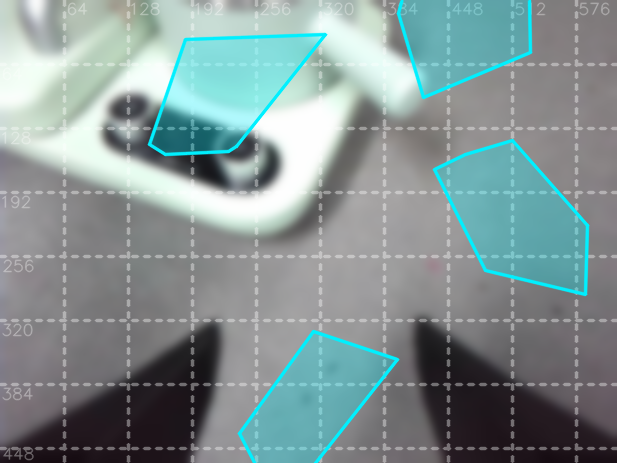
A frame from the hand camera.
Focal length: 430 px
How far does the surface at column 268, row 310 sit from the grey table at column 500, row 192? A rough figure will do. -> In the real scene, the grey table at column 500, row 192 and the surface at column 268, row 310 are separated by 213mm, point to point.
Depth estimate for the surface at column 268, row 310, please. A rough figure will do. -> From the look of it, the surface at column 268, row 310 is 308mm from the camera.
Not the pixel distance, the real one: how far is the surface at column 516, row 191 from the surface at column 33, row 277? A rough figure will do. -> The Euclidean distance from the surface at column 516, row 191 to the surface at column 33, row 277 measures 381mm.
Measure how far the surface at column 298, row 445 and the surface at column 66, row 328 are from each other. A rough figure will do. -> Between the surface at column 298, row 445 and the surface at column 66, row 328, the distance is 177mm.
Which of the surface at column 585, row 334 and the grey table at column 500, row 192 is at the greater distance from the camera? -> Of the pair the surface at column 585, row 334 and the grey table at column 500, row 192, the one farther out is the grey table at column 500, row 192.
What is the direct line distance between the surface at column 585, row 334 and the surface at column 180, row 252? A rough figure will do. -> The surface at column 585, row 334 and the surface at column 180, row 252 are 295mm apart.
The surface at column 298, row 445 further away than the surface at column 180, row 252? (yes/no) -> no
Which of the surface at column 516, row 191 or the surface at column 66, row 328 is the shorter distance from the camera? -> In this photo, of the surface at column 516, row 191 and the surface at column 66, row 328, the one closer to the camera is the surface at column 66, row 328.
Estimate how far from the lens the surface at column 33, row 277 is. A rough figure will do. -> From the viewpoint of this photo, the surface at column 33, row 277 is 320mm away.
